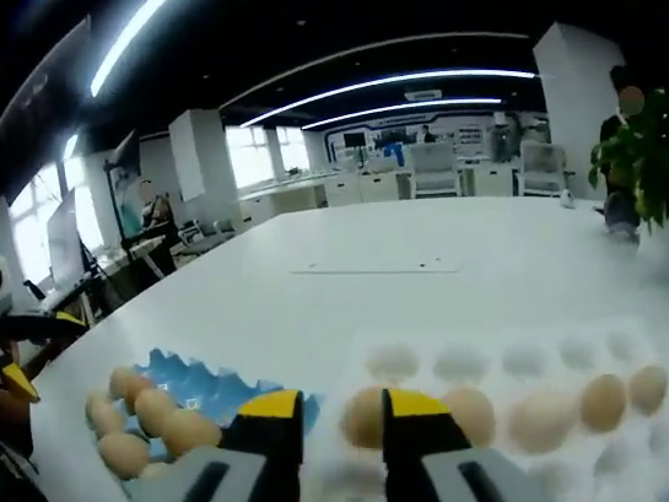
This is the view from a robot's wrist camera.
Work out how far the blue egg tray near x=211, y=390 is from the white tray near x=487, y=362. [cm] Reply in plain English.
The Euclidean distance from the blue egg tray near x=211, y=390 to the white tray near x=487, y=362 measures 23.4 centimetres.
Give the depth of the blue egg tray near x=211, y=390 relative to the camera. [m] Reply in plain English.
From the viewpoint of this photo, the blue egg tray near x=211, y=390 is 0.191 metres away.
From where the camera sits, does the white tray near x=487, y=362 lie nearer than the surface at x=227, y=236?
Yes.
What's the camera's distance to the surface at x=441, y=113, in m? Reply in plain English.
From the lens, the surface at x=441, y=113 is about 5.604 metres away.
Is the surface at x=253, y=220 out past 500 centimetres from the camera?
No.
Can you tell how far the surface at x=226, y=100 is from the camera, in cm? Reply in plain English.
From where the picture was taken, the surface at x=226, y=100 is about 375.4 centimetres away.
